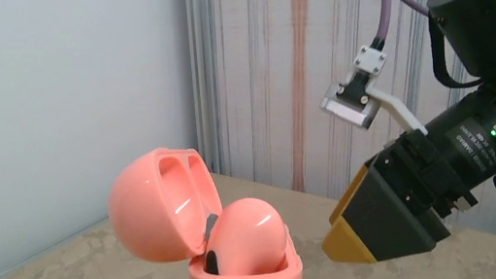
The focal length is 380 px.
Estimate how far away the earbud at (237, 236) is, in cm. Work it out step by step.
Real span: about 1.5 cm
Endpoints: (209, 236), (286, 236)
Apparent span = 286 - 209 = 77 px
Depth = focal length * real span / apparent span = 380 * 1.5 / 77 = 7.4 cm
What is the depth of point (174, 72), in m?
0.94
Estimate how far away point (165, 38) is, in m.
0.89
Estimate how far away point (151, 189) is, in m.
0.06
